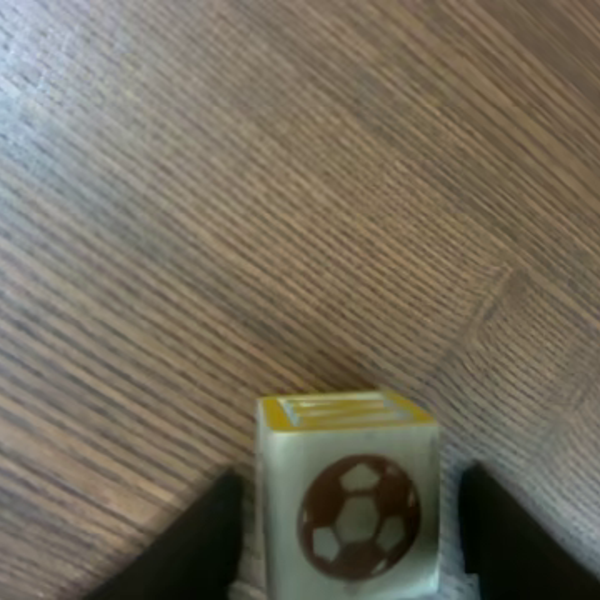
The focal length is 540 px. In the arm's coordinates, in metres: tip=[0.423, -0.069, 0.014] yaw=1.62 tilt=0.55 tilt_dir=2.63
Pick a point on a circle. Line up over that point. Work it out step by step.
Circle: at (359, 514)
Spot straight below the gripper: (352, 492)
Gap right in the picture ≈ -0.001 m
Gap up in the picture ≈ -0.002 m
Picture right, in the arm's axes = (cos(yaw), sin(yaw)) = (cos(1.62), sin(1.62)) = (-0.049, 0.999)
Picture up, in the arm's axes = (-sin(yaw), cos(yaw)) = (-0.999, -0.049)
Move = gap right × picture right + gap up × picture up = -0.001 × (-0.049, 0.999) + (-0.002) × (-0.999, -0.049) = (0.002, -0.001) m
Target = tip + move = (0.423, -0.069) + (0.002, -0.001) = (0.425, -0.070) m
Length of the move = √(0.002² + (-0.001)²) = 0.002 m
Lined up before the move (within 0.02 m)? 0.002 < 0.02, so yes
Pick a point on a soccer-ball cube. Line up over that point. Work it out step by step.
Soccer-ball cube: at (347, 442)
Spot straight below the gripper: (352, 492)
Gap right in the picture ≈ -0.004 m
Gap up in the picture ≈ 0.010 m
Picture right, in the arm's axes = (cos(yaw), sin(yaw)) = (cos(1.62), sin(1.62)) = (-0.049, 0.999)
Picture up, in the arm's axes = (-sin(yaw), cos(yaw)) = (-0.999, -0.049)
Move = gap right × picture right + gap up × picture up = -0.004 × (-0.049, 0.999) + 0.010 × (-0.999, -0.049) = (-0.010, -0.004) m
Target = tip + move = (0.423, -0.069) + (-0.010, -0.004) = (0.413, -0.073) m
Length of the move = √((-0.010)² + (-0.004)²) = 0.011 m
Lined up before the move (within 0.02 m)? 0.011 < 0.02, so yes
